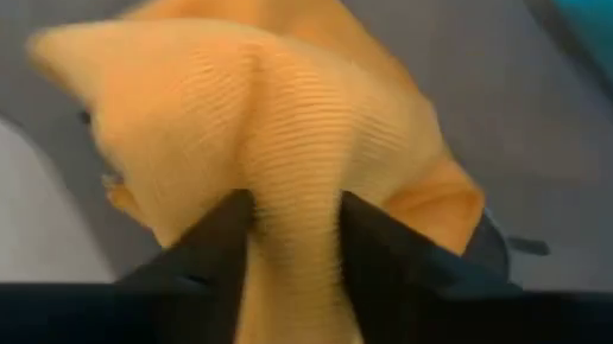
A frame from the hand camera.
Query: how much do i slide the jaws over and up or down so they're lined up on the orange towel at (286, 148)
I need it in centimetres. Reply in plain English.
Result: That's 0.4 centimeters left and 2.0 centimeters up.
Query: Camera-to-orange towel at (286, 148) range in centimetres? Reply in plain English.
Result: The depth is 9.4 centimeters.
